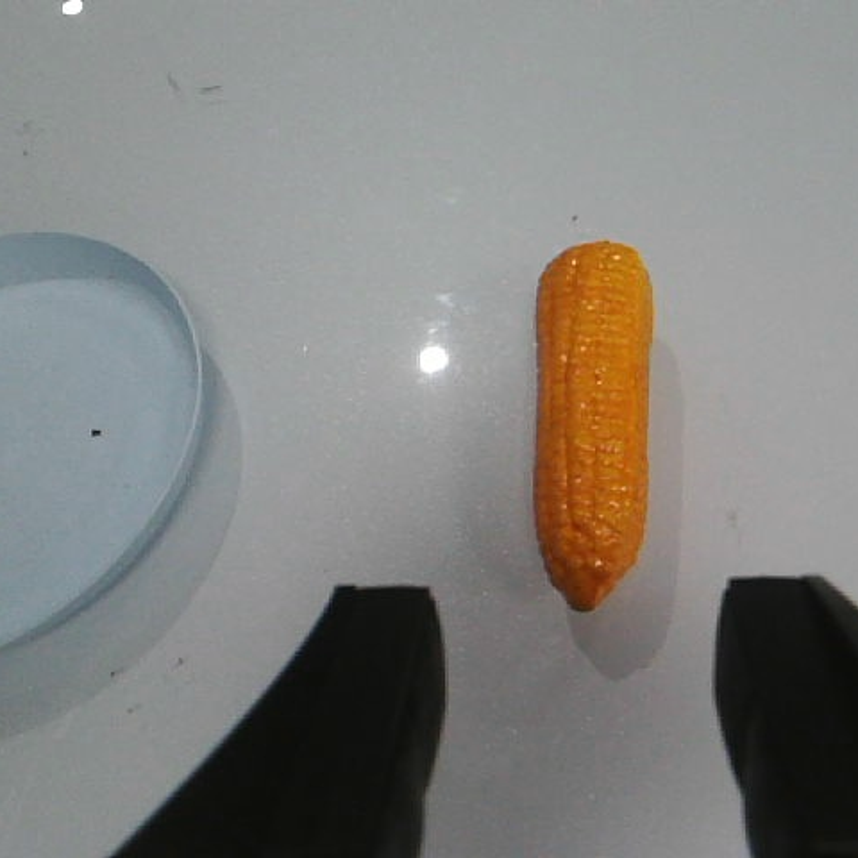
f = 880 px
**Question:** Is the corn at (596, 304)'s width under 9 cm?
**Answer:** Yes

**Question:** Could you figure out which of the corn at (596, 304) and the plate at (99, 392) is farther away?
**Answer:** plate

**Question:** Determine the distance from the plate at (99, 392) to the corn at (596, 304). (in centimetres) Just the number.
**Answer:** 20.8

